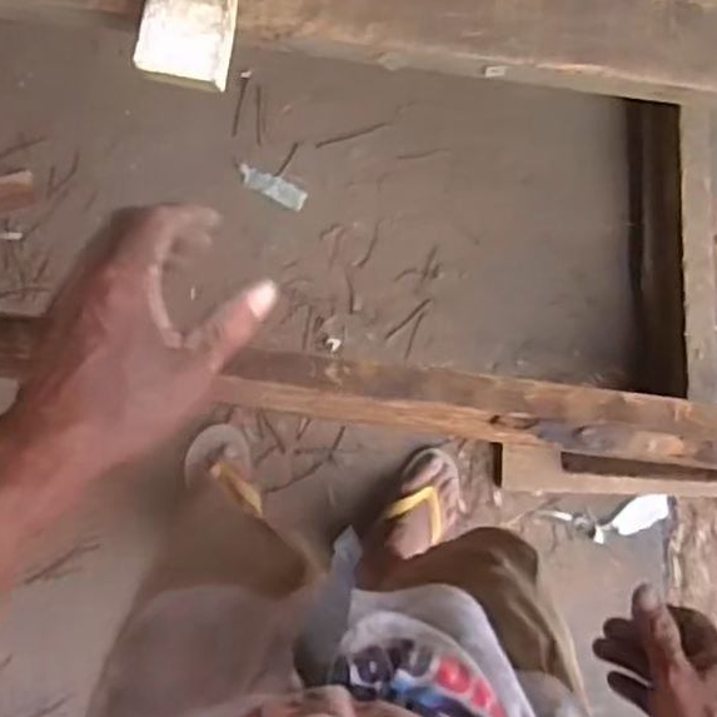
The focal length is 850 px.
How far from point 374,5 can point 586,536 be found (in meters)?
1.001

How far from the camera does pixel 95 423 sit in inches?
15.90

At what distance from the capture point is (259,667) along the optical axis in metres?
0.465

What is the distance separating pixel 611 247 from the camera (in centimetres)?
130.8

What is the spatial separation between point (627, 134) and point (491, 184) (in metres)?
0.239

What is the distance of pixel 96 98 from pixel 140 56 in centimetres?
85.5

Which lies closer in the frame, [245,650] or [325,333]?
[245,650]

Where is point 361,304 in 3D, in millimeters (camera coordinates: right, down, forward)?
(7, -86, 1308)

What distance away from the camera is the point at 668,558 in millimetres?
1326

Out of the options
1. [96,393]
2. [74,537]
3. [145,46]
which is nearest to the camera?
[96,393]

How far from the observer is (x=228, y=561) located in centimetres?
71.5

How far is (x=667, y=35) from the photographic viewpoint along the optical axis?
1.674ft

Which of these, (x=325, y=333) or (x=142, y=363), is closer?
(x=142, y=363)

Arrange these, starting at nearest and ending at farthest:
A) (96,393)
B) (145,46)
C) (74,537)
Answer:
(96,393)
(145,46)
(74,537)

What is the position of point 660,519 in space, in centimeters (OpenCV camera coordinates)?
(47.5, 25.0, 132.5)

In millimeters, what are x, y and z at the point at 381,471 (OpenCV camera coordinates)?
(37, 165, 1282)

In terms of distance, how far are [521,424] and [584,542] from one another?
89.5 centimetres

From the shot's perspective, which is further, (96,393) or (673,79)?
(673,79)

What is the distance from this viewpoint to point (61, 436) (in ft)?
1.306

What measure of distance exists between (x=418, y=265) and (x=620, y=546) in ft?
1.734

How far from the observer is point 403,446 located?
1294mm

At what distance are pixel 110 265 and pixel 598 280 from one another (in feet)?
3.322

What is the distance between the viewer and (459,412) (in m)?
0.489
